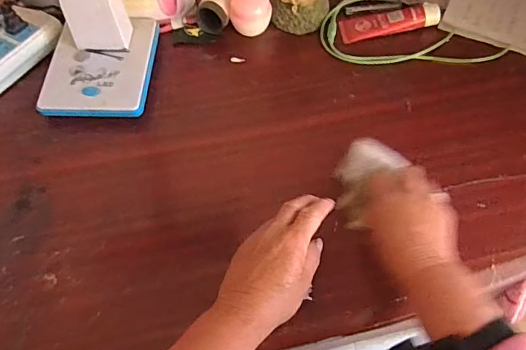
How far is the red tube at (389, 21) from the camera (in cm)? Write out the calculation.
Endpoints: (338, 33), (441, 11)
True size ≈ 14.8 cm
Apparent size = √((441 − 338)² + (33 − 11)²) = 105 px
Focal length ≈ 450 px
Distance = focal length × true size ÷ apparent size = 450 × 14.8 ÷ 105 = 63.4 cm
